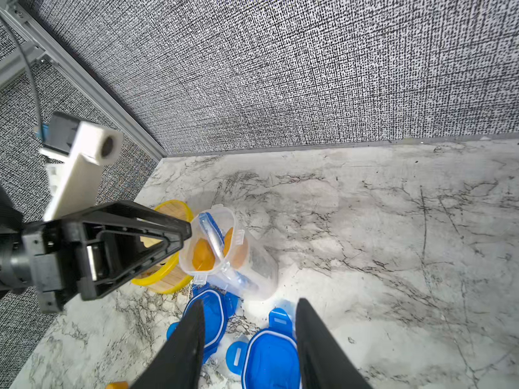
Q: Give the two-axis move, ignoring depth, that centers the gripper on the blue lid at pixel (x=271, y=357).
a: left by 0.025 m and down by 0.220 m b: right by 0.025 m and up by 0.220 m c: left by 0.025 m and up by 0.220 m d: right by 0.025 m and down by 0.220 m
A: d: right by 0.025 m and down by 0.220 m
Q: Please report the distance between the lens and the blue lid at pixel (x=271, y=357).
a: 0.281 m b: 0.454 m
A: a: 0.281 m
